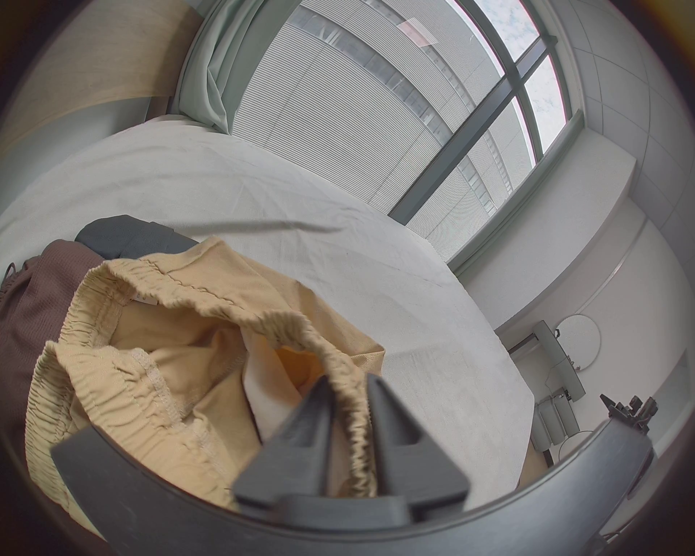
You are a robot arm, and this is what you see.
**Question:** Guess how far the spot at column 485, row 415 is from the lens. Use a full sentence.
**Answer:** The spot at column 485, row 415 appears at a camera distance of 332 mm.

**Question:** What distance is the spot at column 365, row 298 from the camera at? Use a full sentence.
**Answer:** As far as I can tell, the spot at column 365, row 298 is 383 mm from the camera.

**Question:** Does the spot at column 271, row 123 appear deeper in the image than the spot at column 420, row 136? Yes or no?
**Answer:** No.

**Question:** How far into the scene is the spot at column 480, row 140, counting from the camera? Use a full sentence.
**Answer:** Looking through the camera, the spot at column 480, row 140 is about 1031 mm away.

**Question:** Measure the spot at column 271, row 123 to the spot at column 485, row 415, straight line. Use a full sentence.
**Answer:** The distance of the spot at column 271, row 123 from the spot at column 485, row 415 is about 1385 mm.

